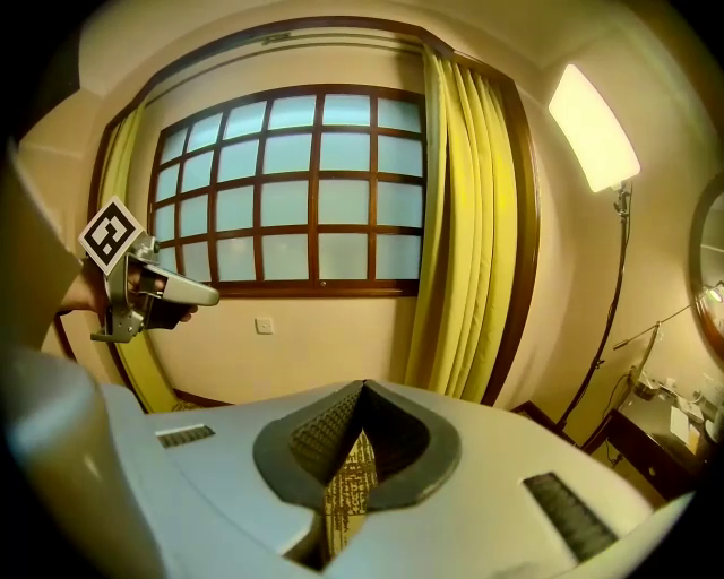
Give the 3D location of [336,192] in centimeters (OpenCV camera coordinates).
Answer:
(-13.0, -45.3, 71.8)

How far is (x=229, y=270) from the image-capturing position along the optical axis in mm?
744

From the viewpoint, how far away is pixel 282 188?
68.4cm

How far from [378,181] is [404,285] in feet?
1.72

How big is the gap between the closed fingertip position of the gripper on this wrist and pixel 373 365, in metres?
0.92

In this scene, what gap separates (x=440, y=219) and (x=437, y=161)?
0.829 feet

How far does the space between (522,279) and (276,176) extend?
1.27m

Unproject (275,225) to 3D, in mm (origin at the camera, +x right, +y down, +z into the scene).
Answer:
(-420, -308, 722)

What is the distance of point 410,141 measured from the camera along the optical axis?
0.68 m

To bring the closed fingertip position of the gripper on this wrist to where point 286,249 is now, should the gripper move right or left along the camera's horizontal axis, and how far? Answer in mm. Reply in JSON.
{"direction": "left", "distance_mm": 361}

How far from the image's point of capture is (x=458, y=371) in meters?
0.75

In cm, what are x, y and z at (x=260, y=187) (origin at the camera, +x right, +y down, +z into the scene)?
(-49.6, -49.6, 66.8)

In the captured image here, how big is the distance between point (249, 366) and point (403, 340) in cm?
92.9

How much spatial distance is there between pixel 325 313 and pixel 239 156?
0.93 metres

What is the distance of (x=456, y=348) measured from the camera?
0.68 m

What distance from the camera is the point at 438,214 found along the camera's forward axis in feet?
2.03

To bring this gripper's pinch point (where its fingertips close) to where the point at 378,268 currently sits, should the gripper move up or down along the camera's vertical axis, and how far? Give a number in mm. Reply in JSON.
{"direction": "up", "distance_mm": 162}

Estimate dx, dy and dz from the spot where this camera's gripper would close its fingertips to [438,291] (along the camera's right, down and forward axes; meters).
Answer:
(0.324, -0.052, 0.595)

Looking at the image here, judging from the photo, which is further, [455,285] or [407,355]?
[407,355]

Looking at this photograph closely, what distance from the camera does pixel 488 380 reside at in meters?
0.77

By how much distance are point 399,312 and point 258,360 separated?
852 millimetres

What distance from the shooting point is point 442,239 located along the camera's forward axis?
25.44 inches

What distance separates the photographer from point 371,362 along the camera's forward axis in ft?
3.06
